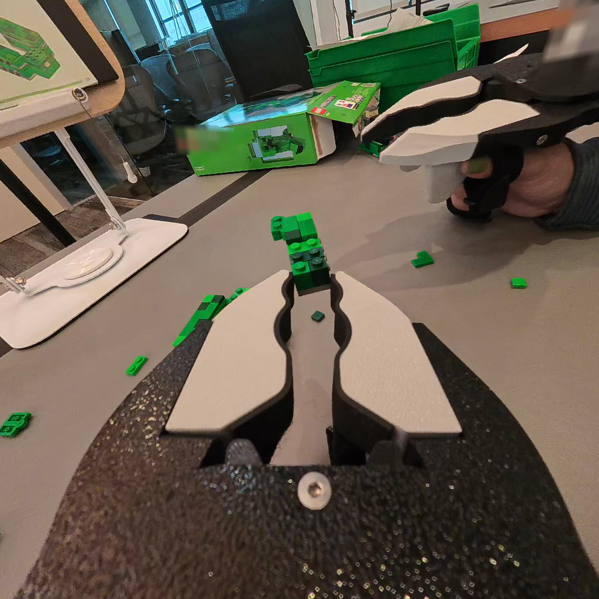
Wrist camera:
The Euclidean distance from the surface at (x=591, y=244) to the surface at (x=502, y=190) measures 84 mm.
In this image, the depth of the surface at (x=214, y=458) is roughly 63 mm.
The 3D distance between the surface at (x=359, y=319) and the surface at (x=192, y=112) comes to 3842 mm.
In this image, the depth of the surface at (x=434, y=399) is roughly 69 mm.
